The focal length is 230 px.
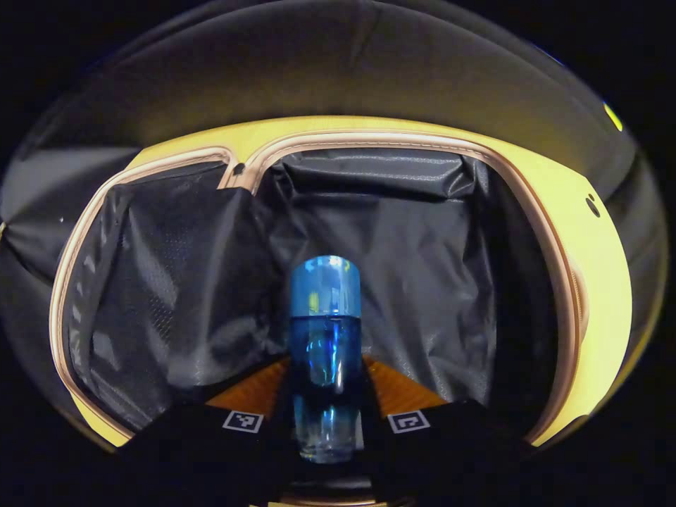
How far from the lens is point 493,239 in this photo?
19.3 cm

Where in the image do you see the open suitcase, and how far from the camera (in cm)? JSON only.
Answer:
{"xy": [314, 141], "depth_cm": 18.0}

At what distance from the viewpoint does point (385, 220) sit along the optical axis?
8.28 inches

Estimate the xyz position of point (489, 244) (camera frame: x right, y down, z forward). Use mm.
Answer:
(155, -11, 196)

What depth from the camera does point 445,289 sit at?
18.7cm

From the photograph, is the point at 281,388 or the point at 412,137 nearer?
the point at 281,388

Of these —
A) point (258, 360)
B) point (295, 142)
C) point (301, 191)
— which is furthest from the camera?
point (301, 191)

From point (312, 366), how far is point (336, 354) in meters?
0.015

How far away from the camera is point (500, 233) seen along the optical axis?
18.4 cm

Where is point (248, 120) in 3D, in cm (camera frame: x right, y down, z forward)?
(-15.0, -25.9, 30.5)

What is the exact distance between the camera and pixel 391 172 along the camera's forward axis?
0.661ft

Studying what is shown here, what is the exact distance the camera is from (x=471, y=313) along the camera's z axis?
179 mm

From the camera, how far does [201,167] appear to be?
200 mm

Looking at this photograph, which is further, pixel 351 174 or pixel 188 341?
pixel 351 174

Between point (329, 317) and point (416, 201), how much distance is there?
6.66 inches

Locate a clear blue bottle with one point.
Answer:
(324, 353)

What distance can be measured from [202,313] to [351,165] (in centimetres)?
18.0

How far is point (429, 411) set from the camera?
6.1cm

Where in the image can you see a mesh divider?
(159, 282)

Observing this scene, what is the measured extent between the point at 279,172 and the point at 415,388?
0.205 m
